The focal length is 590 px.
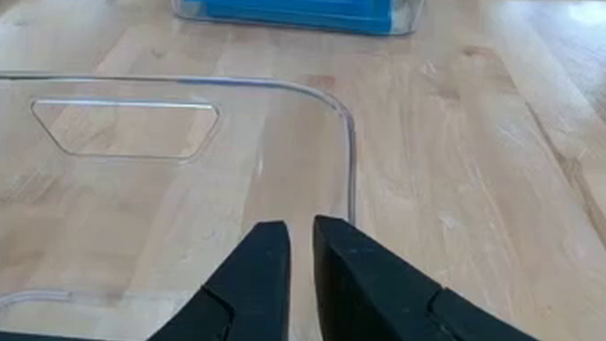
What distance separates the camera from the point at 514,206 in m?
0.359

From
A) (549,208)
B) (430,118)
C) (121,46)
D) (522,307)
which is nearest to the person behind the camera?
(522,307)

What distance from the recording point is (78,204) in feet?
1.109

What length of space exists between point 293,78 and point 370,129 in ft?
0.311

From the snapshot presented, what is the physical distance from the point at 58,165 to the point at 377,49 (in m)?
0.303

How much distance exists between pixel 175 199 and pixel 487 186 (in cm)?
19.1

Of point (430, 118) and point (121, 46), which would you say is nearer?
point (430, 118)

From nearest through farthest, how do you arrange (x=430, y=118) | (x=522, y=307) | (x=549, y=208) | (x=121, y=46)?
1. (x=522, y=307)
2. (x=549, y=208)
3. (x=430, y=118)
4. (x=121, y=46)

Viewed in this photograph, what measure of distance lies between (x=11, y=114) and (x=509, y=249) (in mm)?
350

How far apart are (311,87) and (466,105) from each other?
0.120m

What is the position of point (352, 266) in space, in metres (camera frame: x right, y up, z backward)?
(0.007, -0.013, -0.085)

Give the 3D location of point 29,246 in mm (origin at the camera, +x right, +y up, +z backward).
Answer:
(-149, -42, -307)

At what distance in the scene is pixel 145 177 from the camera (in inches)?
14.31

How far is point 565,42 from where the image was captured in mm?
568

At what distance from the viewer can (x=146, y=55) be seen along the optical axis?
0.510 metres

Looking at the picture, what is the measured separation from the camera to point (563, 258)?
0.325 metres

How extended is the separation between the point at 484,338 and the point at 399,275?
1.8 centimetres

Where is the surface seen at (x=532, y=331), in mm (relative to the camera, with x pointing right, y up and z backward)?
(105, -73, -286)

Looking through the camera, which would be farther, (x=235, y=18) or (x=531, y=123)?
(x=235, y=18)

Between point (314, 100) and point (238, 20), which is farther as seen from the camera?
point (238, 20)

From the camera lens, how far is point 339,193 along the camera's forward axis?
0.360 metres

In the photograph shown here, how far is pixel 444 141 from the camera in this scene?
414 millimetres

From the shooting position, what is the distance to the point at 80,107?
0.430m
